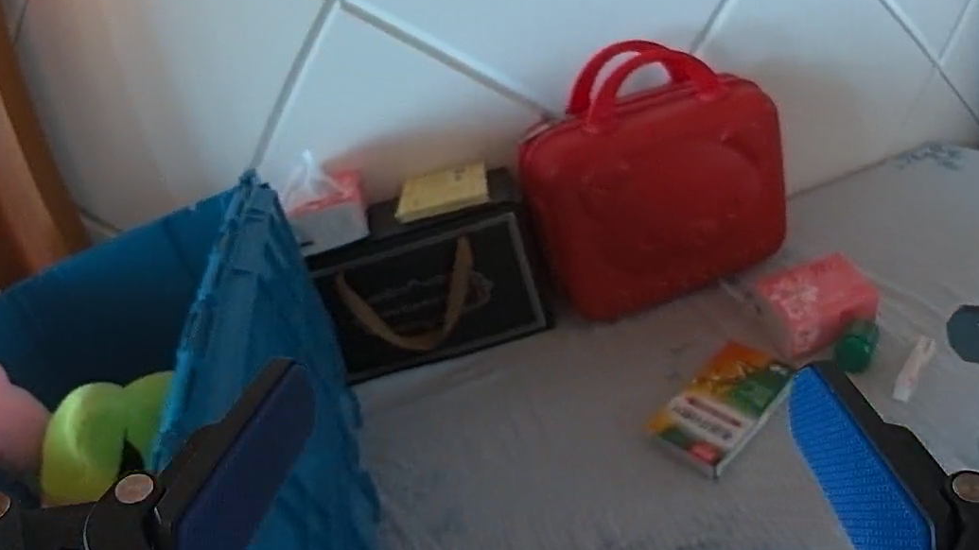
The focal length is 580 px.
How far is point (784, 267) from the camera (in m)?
0.697
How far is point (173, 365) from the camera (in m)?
0.534
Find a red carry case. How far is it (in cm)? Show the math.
Position in the image: (652, 191)
Endpoints: (529, 210), (779, 124)
Size in pixels = sqrt((779 - 529)**2 + (210 - 124)**2) = 264 px
Actual size ~ 29.7 cm
Depth = focal length * actual size / size in pixels = 580 * 29.7 / 264 = 65.2 cm
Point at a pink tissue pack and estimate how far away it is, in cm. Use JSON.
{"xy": [817, 300], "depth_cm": 55.7}
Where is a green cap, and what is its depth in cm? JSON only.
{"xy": [857, 349], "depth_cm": 50.7}
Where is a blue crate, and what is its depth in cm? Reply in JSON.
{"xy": [257, 303], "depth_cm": 34.4}
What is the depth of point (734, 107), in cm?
61.0
